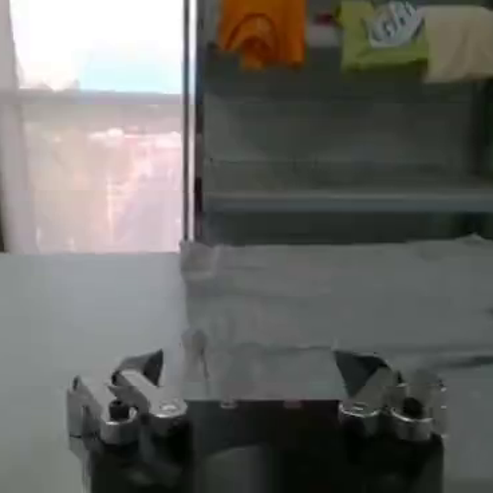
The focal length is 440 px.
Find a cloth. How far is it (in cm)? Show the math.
Position in the image: (260, 24)
Endpoints: (219, 34), (304, 34)
Size in pixels = 304 − 219 = 85 px
True size ≈ 17.9 cm
Distance from the camera = focal length × true size / size in pixels = 440 × 17.9 / 85 = 92.7 cm
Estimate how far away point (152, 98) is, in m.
1.477
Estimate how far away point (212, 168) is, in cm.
129.4
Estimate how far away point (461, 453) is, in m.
0.226
